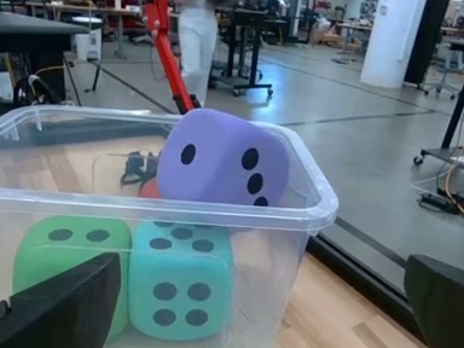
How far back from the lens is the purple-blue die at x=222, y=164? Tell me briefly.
Looks like 11.1 inches.
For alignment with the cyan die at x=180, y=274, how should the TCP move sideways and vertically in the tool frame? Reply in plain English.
Needs 1.6 inches left and 3.0 inches down to point at the cyan die at x=180, y=274.
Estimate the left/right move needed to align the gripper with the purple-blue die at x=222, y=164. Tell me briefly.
About 0.6 inches left.
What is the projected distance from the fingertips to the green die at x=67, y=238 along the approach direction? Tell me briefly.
Around 4.5 inches forward.
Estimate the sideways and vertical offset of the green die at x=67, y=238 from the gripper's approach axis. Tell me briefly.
Shift 4.2 inches left and 1.8 inches down.
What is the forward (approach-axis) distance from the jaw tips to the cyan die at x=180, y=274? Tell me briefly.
4.8 inches more.
